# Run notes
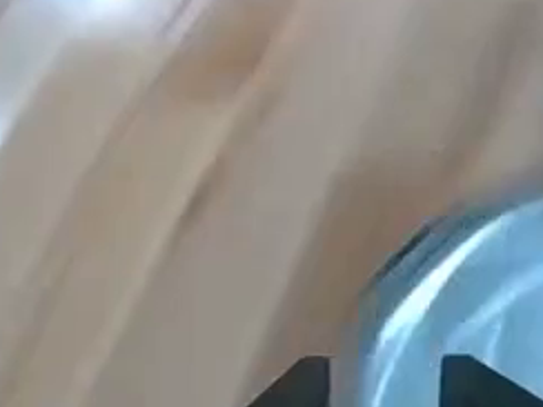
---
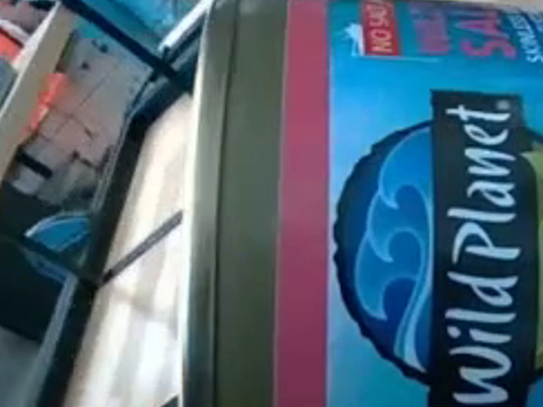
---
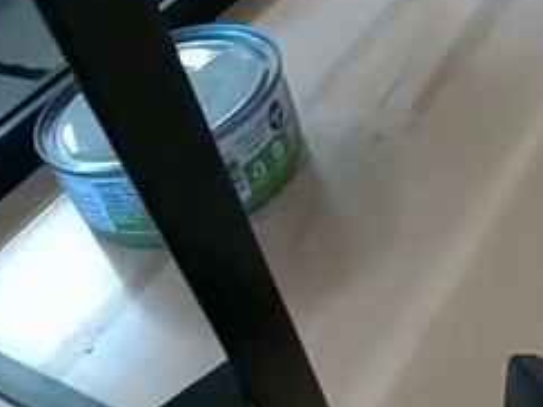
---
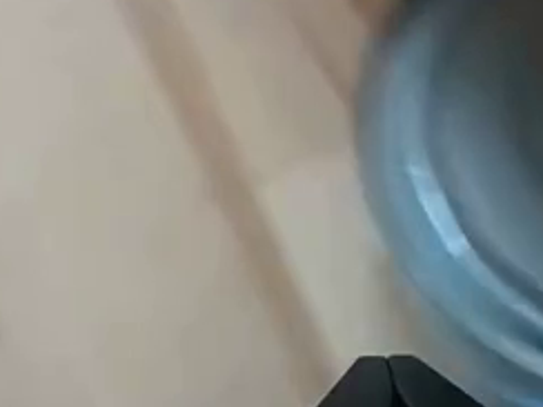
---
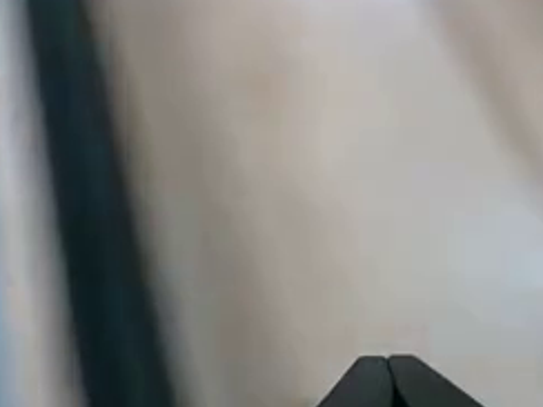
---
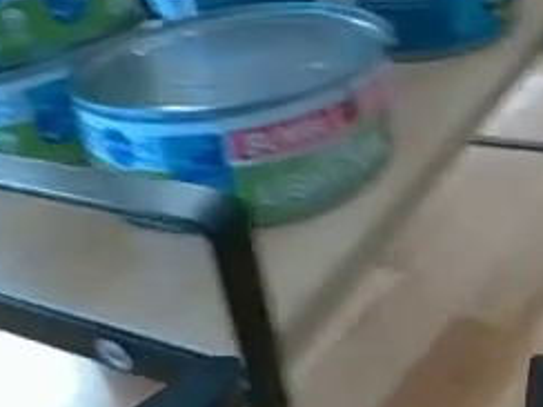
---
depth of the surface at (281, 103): 185 millimeters
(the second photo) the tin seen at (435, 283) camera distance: 64 millimeters
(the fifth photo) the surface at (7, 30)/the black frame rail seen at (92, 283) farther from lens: the surface at (7, 30)
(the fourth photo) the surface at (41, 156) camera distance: 151 millimeters
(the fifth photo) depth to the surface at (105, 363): 164 millimeters
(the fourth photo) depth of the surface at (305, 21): 149 millimeters
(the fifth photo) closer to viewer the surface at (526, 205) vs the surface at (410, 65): the surface at (526, 205)
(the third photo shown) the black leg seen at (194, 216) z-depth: 79 millimeters
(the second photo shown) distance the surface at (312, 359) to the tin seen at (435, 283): 13 millimeters
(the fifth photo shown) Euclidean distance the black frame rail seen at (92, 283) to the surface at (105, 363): 21 millimeters
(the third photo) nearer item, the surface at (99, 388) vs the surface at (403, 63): the surface at (99, 388)
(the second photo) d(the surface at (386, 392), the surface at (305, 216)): 18 millimeters
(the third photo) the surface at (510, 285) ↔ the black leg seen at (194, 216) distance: 126 millimeters
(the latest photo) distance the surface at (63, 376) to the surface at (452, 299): 207 millimeters
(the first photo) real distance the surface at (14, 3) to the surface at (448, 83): 205 millimeters
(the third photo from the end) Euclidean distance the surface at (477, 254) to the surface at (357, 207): 24 millimeters
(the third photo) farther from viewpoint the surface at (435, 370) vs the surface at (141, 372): the surface at (141, 372)
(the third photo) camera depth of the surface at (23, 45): 2830 millimeters
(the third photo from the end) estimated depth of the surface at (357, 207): 130 millimeters
